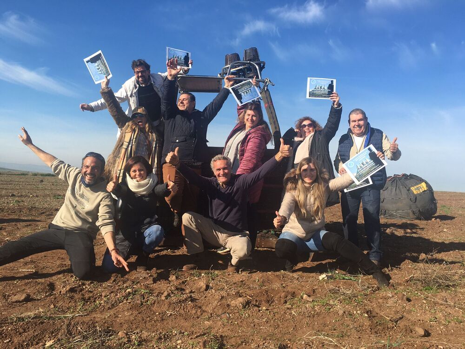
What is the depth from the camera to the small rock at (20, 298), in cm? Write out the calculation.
Opposite edges: (8, 298), (30, 297)
Physical size across the line of sight ≈ 20.0 cm
Apparent size = √((30 - 8)² + (298 - 297)²) = 22 px
Focal length ≈ 330 px
Distance from the camera = focal length · physical size / apparent size = 330 · 20.0 / 22 = 300.0 cm
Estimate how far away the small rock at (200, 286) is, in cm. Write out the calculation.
Opposite edges: (194, 286), (208, 286)
Physical size across the line of sight ≈ 14.9 cm
Apparent size = 208 - 194 = 14 px
Distance from the camera = focal length · physical size / apparent size = 330 · 14.9 / 14 = 351.2 cm
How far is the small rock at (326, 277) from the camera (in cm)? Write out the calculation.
Opposite edges: (318, 277), (334, 276)
Physical size across the line of sight ≈ 17.8 cm
Apparent size = √((334 - 318)² + (277 - 276)²) = 16 px
Distance from the camera = focal length · physical size / apparent size = 330 · 17.8 / 16 = 367.1 cm
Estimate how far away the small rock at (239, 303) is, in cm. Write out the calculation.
Opposite edges: (230, 303), (248, 303)
Physical size across the line of sight ≈ 15.8 cm
Apparent size = 248 - 230 = 18 px
Distance from the camera = focal length · physical size / apparent size = 330 · 15.8 / 18 = 289.7 cm
